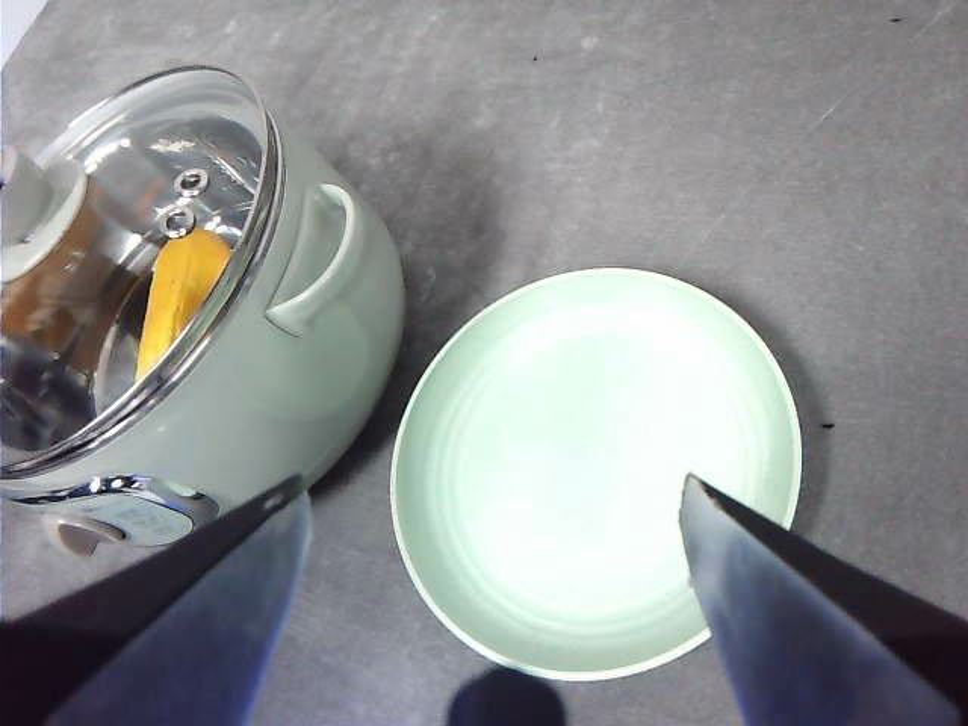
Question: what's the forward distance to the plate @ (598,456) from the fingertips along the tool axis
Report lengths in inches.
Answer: 7.4 in

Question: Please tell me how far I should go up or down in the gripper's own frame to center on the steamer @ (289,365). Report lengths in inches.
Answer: 1.9 in down

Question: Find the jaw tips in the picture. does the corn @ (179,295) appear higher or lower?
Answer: higher

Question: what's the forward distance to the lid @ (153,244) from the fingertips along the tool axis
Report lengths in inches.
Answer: 12.9 in

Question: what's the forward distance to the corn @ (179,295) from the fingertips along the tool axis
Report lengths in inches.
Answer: 10.6 in

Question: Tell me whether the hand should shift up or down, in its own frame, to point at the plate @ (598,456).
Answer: down

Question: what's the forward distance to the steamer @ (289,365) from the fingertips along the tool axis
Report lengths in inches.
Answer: 7.6 in

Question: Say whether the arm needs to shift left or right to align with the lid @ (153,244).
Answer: left

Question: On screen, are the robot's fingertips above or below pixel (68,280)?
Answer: below

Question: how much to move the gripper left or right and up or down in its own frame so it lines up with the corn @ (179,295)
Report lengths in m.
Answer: 0.183 m left, 0.036 m down

